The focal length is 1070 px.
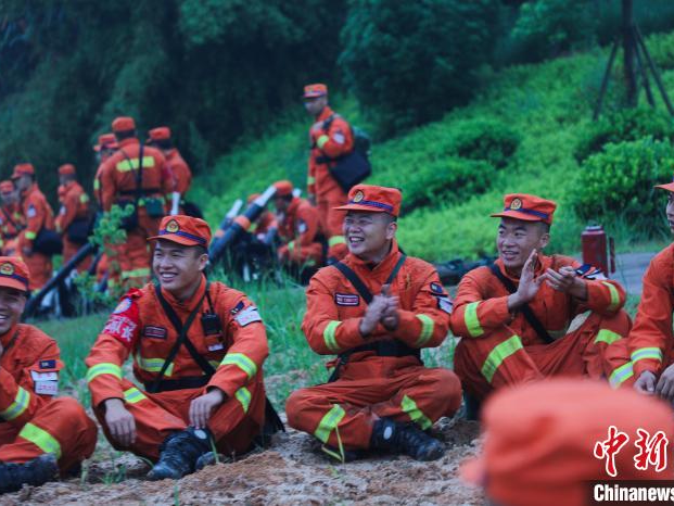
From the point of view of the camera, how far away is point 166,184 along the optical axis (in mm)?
12076

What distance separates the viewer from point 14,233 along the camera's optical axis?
55.0 feet

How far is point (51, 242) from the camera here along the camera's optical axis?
1498 cm

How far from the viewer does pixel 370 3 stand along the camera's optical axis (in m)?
18.1

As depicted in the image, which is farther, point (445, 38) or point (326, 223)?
point (445, 38)

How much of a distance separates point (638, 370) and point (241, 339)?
205 centimetres

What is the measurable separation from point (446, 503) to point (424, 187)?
11255 mm

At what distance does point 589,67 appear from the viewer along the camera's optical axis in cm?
1721

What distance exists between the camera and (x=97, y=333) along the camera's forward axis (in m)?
9.95

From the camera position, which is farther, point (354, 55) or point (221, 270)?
point (354, 55)

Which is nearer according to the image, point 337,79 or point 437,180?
point 437,180

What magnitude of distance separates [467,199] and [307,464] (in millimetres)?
9876

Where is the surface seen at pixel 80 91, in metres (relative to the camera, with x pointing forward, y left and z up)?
(22.93, 5.48, 3.45)

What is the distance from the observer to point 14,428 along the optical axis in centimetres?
550

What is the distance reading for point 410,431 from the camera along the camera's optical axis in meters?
5.50

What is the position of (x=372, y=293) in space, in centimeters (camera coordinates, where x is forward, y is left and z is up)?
(586, -20, -22)

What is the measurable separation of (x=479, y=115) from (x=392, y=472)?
13229 mm

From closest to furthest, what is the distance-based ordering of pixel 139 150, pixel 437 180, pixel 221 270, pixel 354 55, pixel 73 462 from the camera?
pixel 73 462 → pixel 221 270 → pixel 139 150 → pixel 437 180 → pixel 354 55

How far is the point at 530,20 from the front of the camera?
60.8 feet

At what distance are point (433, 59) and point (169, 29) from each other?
277 inches

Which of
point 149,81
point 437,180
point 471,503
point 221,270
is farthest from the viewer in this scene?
point 149,81

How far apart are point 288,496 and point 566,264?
7.46 ft

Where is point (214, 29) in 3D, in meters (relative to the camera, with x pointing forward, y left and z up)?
(20.80, 2.38, 4.33)
